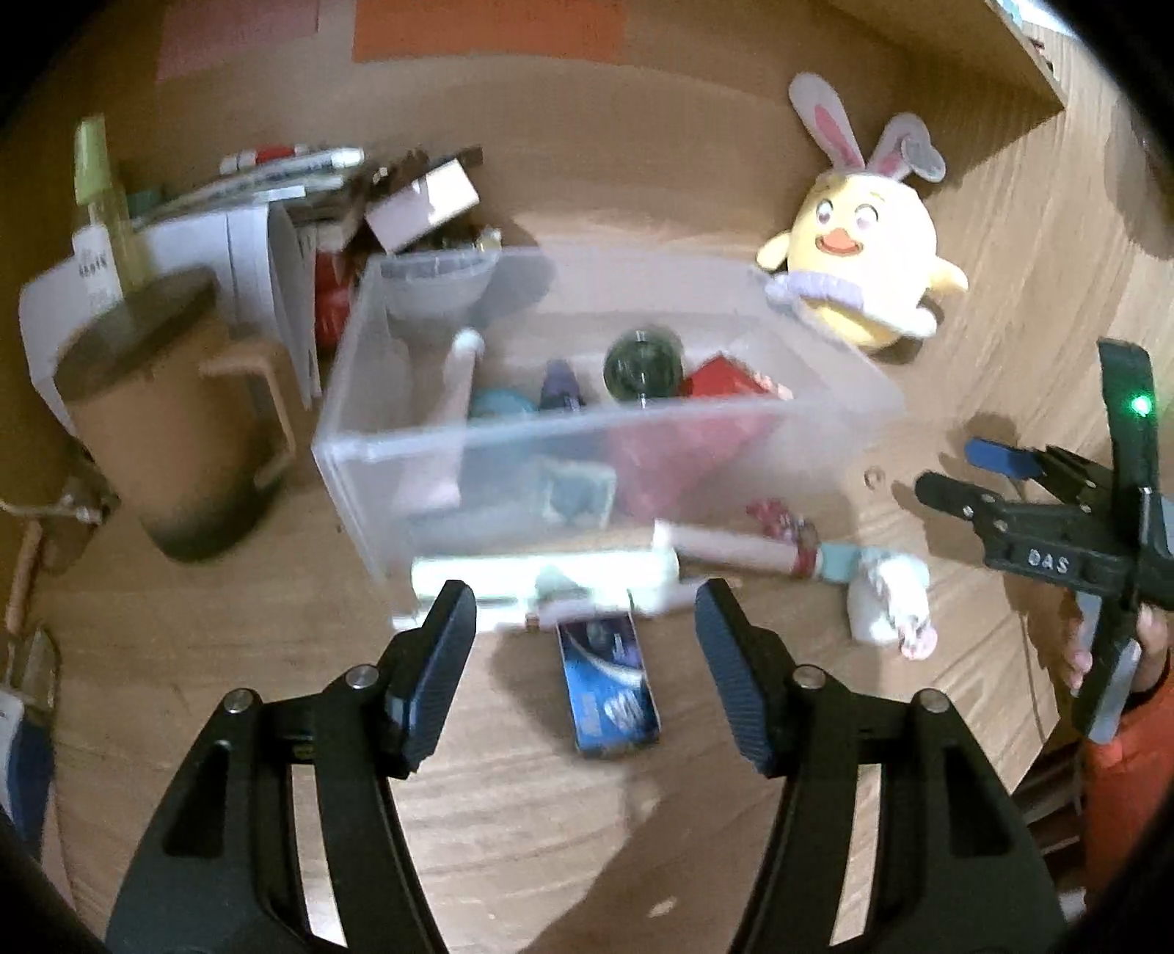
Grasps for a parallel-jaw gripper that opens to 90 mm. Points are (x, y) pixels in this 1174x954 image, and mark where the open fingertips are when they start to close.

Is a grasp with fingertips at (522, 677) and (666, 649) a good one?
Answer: Yes

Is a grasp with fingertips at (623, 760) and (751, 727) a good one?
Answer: No

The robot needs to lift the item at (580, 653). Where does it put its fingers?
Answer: [[531, 697], [666, 675]]

